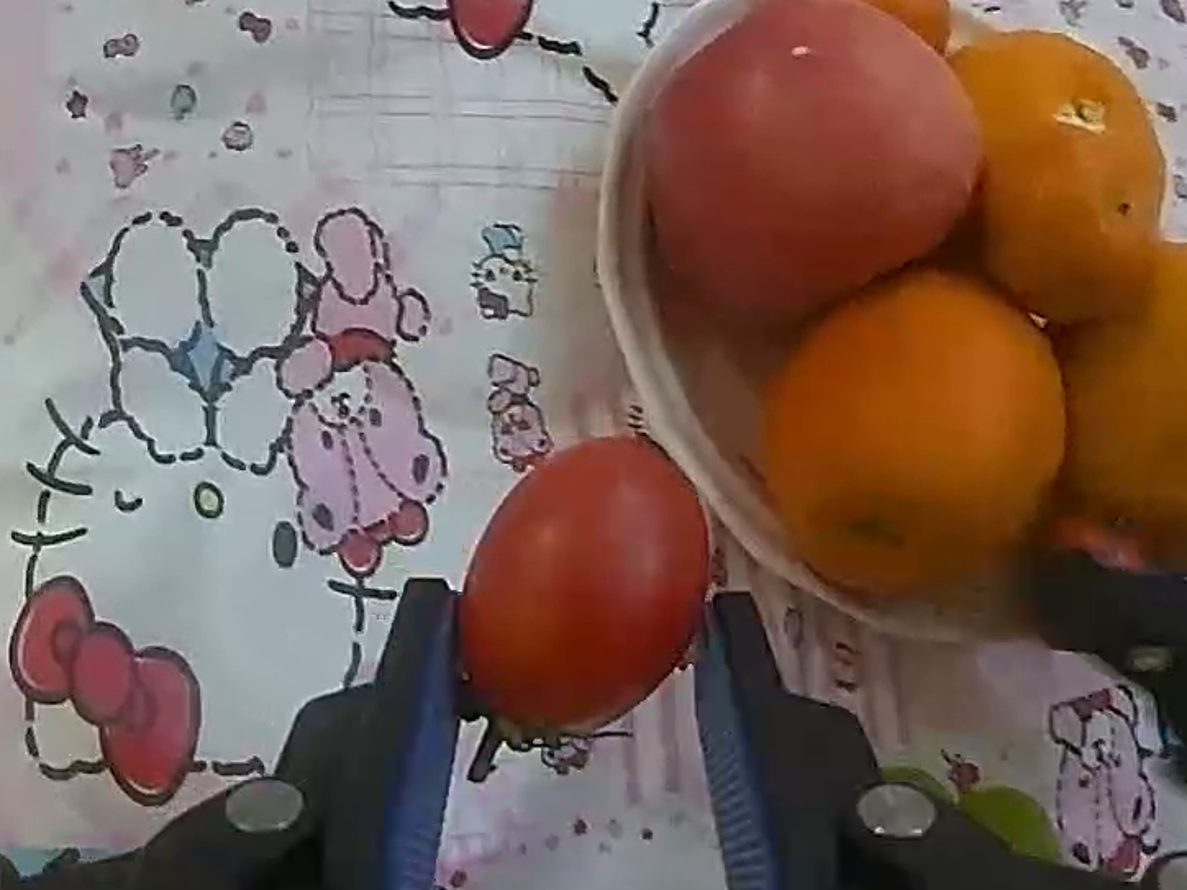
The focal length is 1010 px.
Question: Across, is the small red tomato located at (589,572) bigger than 4 centimeters?
Answer: no

Question: depth from camera for the small red tomato located at (589,572)
[cm] Tell me briefly.
Answer: 11.2 centimeters from the camera.

Question: depth from camera for the red fruit located at (809,151)
[cm] Tell me briefly.
Answer: Around 20.4 centimeters.

Question: How far is the white bowl from where the picture was taken? [cm] Tell me briefly.
Answer: Roughly 24.8 centimeters.

